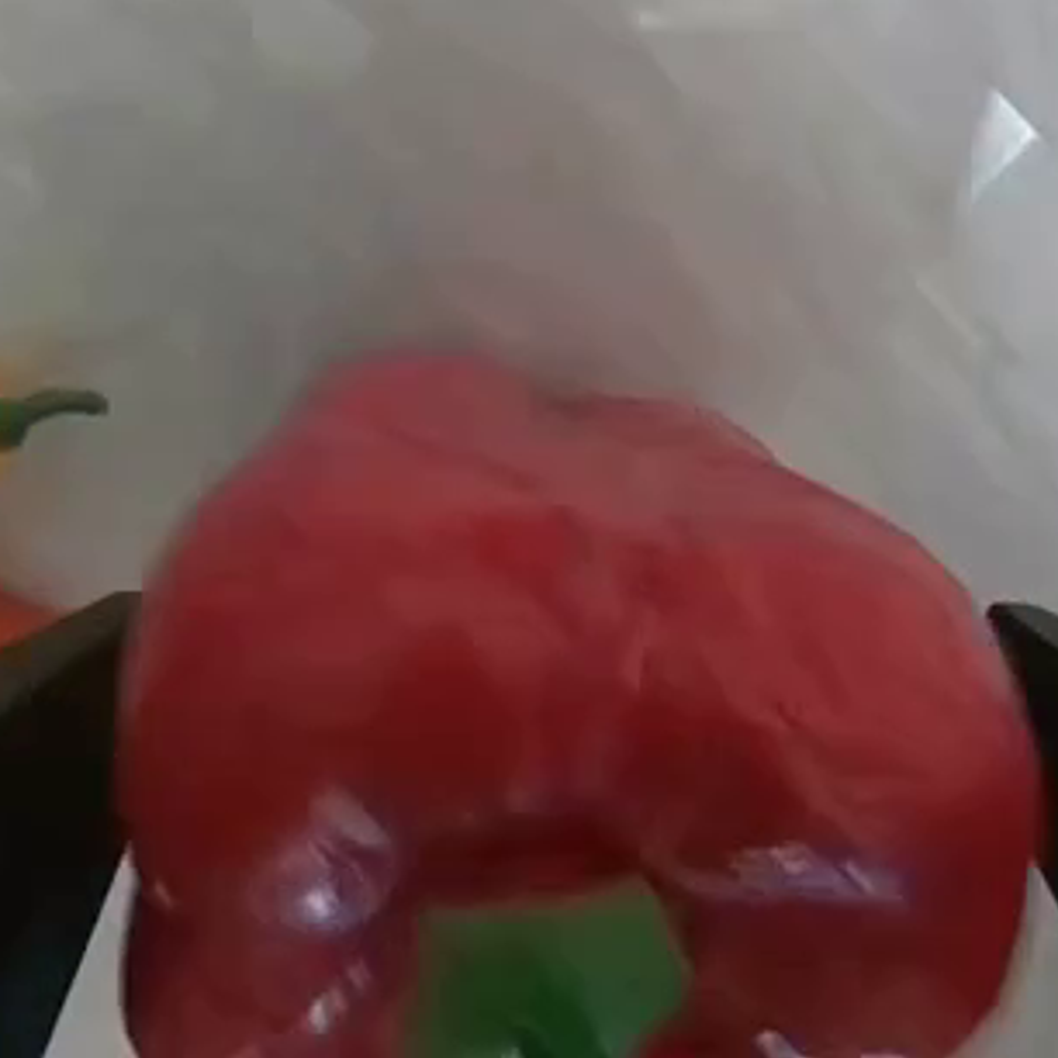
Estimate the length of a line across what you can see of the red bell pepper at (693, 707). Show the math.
Actual size ≈ 6.5 cm
Edges: (122, 707), (1025, 707)
Size in pixels = 1025 - 122 = 903 px
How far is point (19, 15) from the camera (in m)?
0.11
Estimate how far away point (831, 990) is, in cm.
7.3
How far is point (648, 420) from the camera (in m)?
0.11
